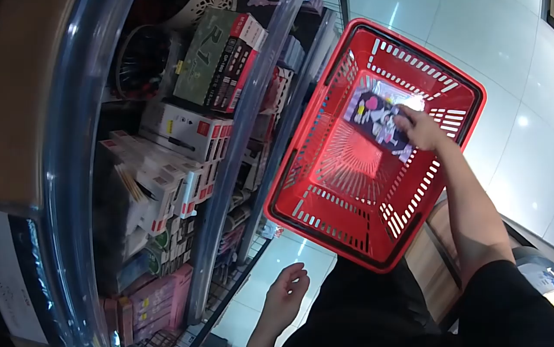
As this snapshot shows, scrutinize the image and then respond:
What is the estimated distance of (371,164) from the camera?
723 millimetres

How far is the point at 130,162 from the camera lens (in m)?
0.332

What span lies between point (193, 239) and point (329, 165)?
0.439m

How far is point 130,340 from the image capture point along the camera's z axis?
0.425m

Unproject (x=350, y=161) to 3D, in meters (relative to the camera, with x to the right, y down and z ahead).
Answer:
(0.212, -0.035, 0.748)

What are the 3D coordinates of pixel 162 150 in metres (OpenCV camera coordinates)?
(-0.182, -0.039, 0.394)

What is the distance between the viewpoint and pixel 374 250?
1.895 ft

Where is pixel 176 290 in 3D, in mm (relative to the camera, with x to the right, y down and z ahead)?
(-224, 247, 511)

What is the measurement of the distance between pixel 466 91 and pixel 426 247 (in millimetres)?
635

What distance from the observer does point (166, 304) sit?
50.6 centimetres

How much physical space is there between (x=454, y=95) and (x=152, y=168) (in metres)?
0.662

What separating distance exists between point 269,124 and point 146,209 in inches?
18.23

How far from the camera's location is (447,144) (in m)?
0.413

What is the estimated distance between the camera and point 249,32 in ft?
1.158

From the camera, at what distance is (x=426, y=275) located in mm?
762

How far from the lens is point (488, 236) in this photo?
0.911 ft
